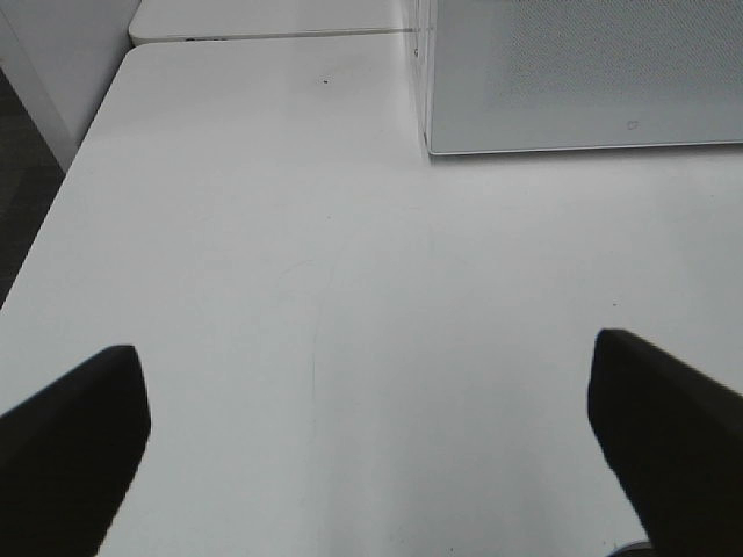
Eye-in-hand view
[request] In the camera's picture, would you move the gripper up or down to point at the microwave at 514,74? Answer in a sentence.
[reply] In my own camera frame, to point at the microwave at 514,74 I have to go up.
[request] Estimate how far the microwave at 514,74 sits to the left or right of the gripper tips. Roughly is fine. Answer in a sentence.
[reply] The horizontal offset in the image from the tool tip to the microwave at 514,74 is 0.12 m to the right.
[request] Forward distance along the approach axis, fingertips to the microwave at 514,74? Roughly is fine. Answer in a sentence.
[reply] Along the gripper's pointing direction, the microwave at 514,74 lies ahead of the fingertips by 0.39 m.
